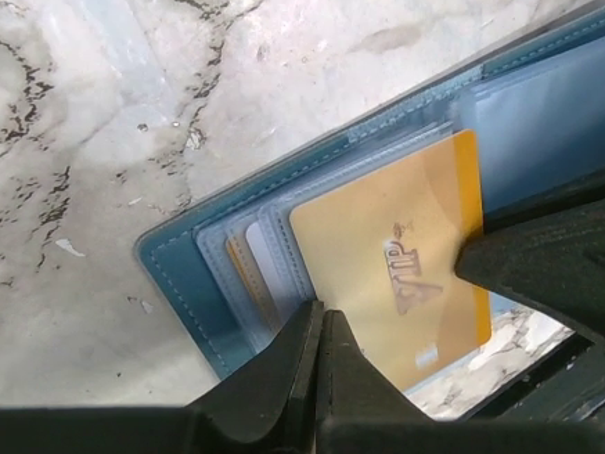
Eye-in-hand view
What's the camera's distance to the spot at pixel (305, 60)? (in centimeters)
12.6

Say the depth of the spot at pixel (499, 341). (in centimeters)
22.7

From where this photo was taken, how far away is the spot at pixel (327, 283)? (in centimeters)
14.9

Give me the depth of the spot at pixel (314, 281). (in centimeters)
14.7

